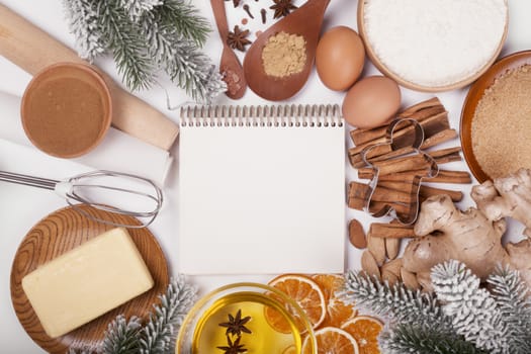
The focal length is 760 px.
Prompt: Estimate the distance from the camera to the blank notepad. [centimetres] A rough figure will do. Tell me briefly.
Response: 69 centimeters from the camera.

Prompt: Width across the block of butter, please. [centimetres] A rough figure will do. Answer in a sentence.
Response: It measures about 6 centimeters.

Prompt: Estimate the metal cookie cutter @ column 402, row 164's real width, not how big it looks in the image. [centimetres] A rough figure will do. Tell me briefly.
Response: Probably around 6 centimeters.

Prompt: Next: overall length of the block of butter. [centimetres] A rough figure will do. Tell me briefly.
Response: around 11 centimeters

